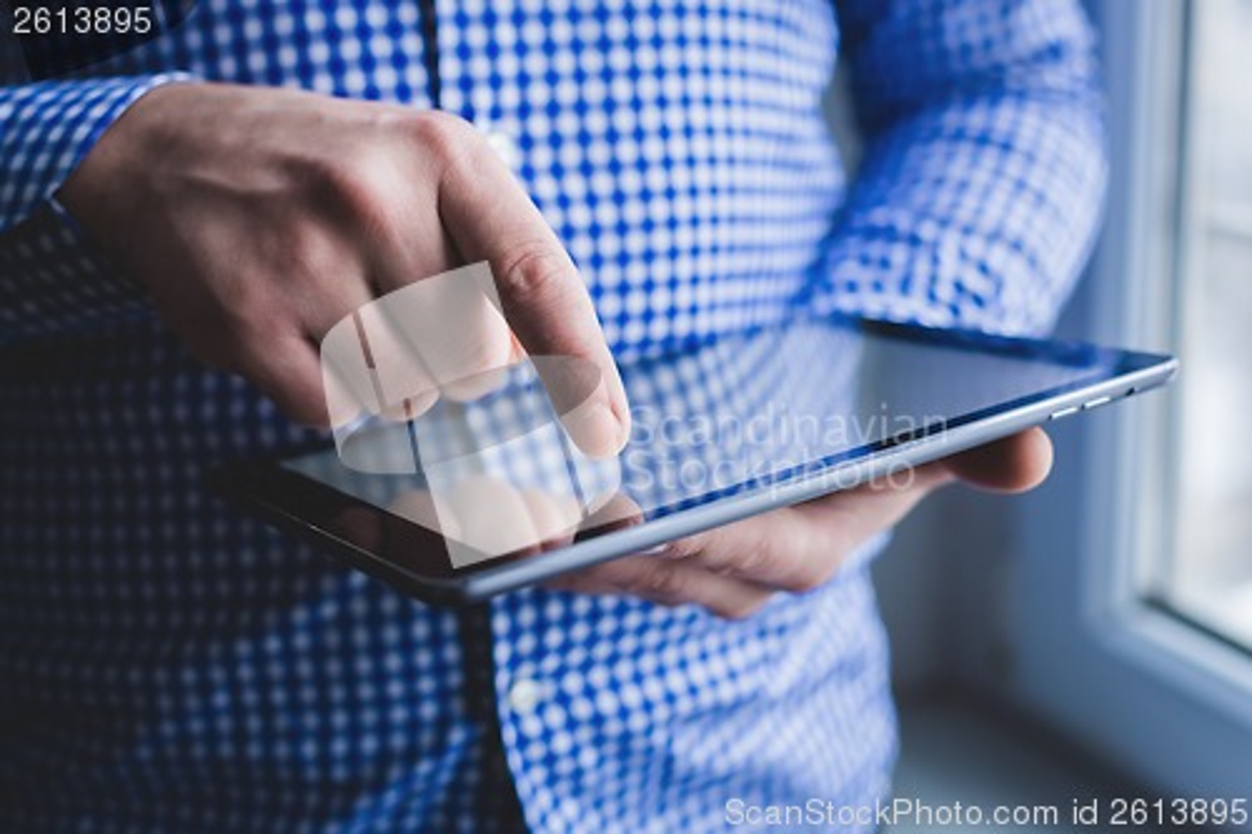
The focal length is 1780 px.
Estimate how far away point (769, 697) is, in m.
0.54
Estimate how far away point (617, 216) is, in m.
0.52
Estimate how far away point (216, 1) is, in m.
0.48
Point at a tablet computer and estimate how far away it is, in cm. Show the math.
Location: (677, 447)
Edges: (219, 492), (1165, 356)
Size in pixels = sqrt((1165 - 219)^2 + (492 - 356)^2) = 956 px
Real size: about 23.5 cm
Distance = focal length * real size / size in pixels = 1780 * 23.5 / 956 = 43.8 cm
